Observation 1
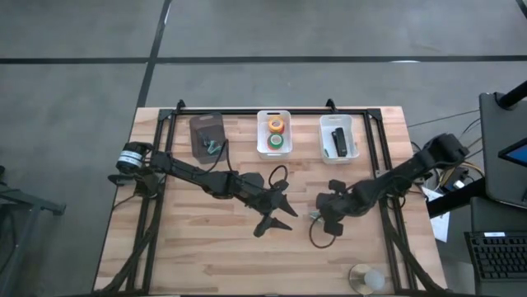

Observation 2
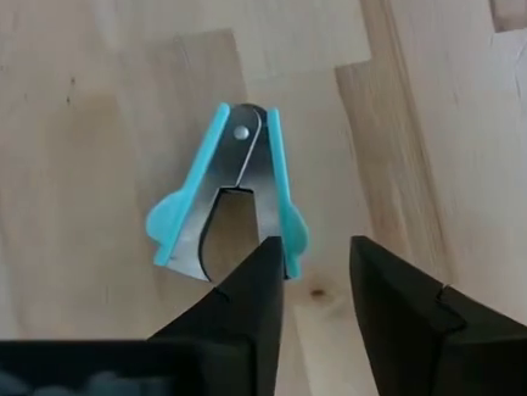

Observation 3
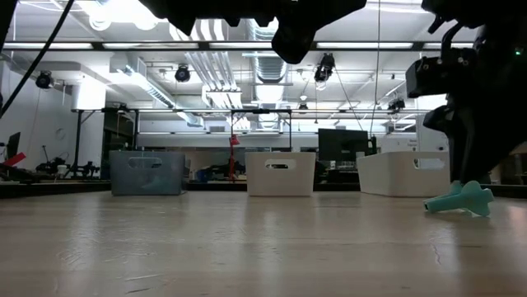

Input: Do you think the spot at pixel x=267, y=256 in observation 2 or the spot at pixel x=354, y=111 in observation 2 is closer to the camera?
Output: The spot at pixel x=267, y=256 in observation 2.
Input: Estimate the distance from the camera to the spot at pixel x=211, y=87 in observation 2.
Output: 0.132 metres.
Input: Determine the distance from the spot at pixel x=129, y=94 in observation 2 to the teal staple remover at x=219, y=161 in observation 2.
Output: 0.042 metres.
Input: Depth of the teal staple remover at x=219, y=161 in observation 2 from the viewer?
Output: 0.119 metres.
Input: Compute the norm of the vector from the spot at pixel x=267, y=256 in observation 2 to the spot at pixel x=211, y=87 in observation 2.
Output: 0.067 metres.
